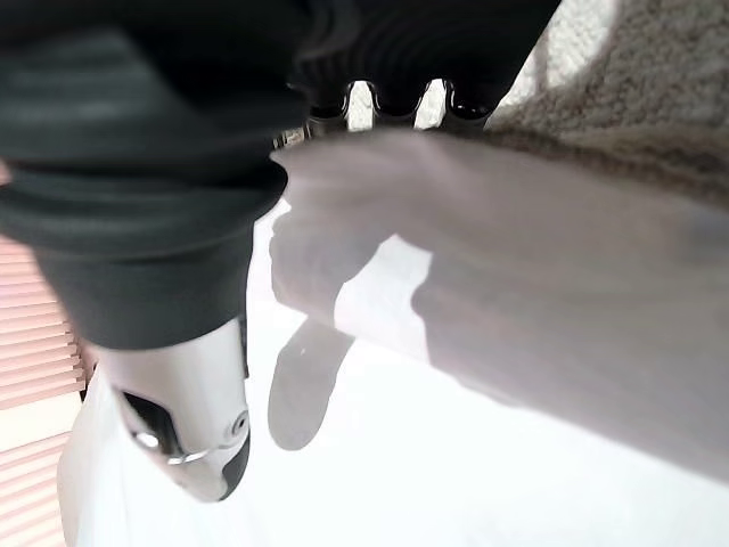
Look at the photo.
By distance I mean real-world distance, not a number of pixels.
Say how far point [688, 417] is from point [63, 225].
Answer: About 22.7 centimetres
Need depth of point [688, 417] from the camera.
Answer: About 13.6 centimetres
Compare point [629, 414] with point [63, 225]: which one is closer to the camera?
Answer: Point [63, 225]
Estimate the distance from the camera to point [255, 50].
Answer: About 10.3 centimetres
